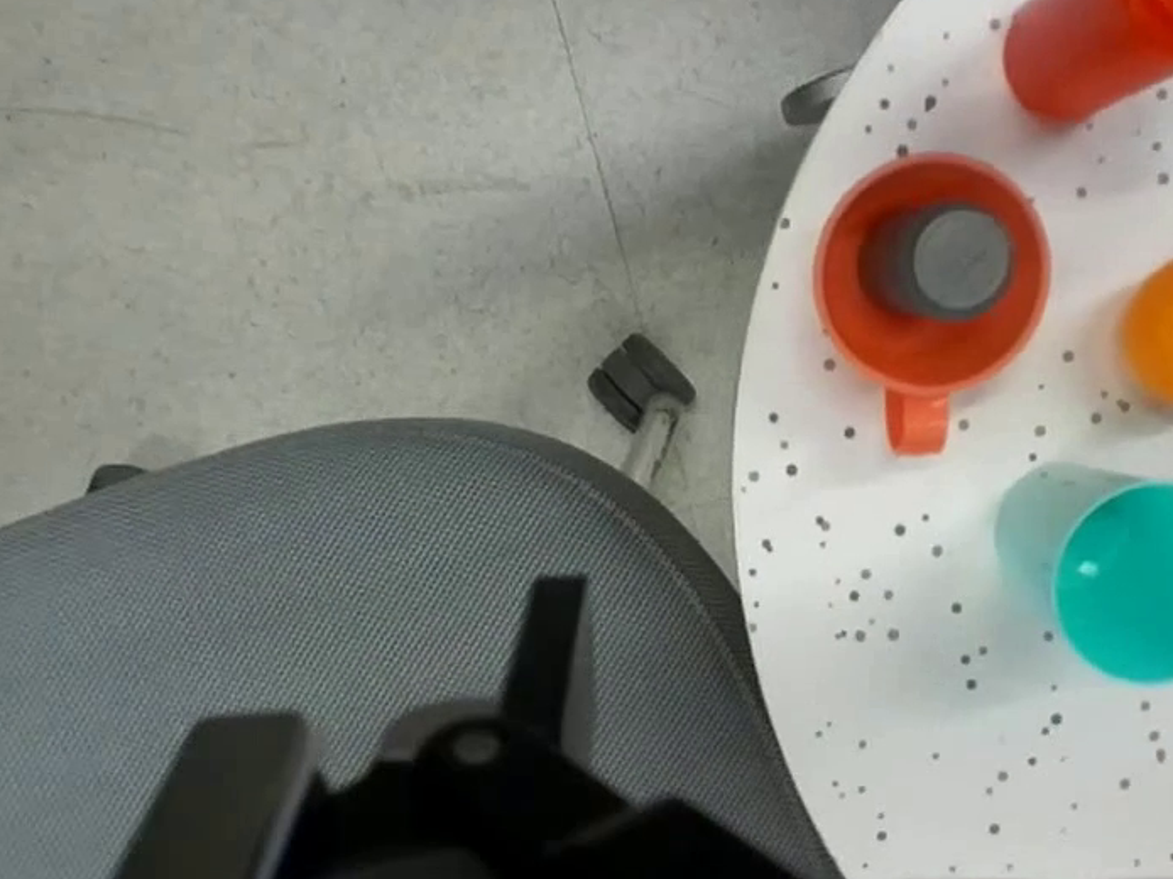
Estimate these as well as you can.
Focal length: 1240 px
<question>Seen from the camera, does reaching the teal cup at pixel x=1151, y=582 from its left put the hand between the orange cup at pixel x=927, y=354 and the teal cup at pixel x=1151, y=582?</question>
<answer>yes</answer>
<question>A horizontal line sweeps up the photo from the bottom edge. Which of the orange cup at pixel x=927, y=354 or the red ketchup bottle at pixel x=1129, y=0 does it touch first?</question>
<answer>the orange cup</answer>
<question>If the red ketchup bottle at pixel x=1129, y=0 is struck on the side facing toward the orange cup at pixel x=927, y=354, which way does it get knocked from the camera's view, right or left?</question>
<answer>right</answer>
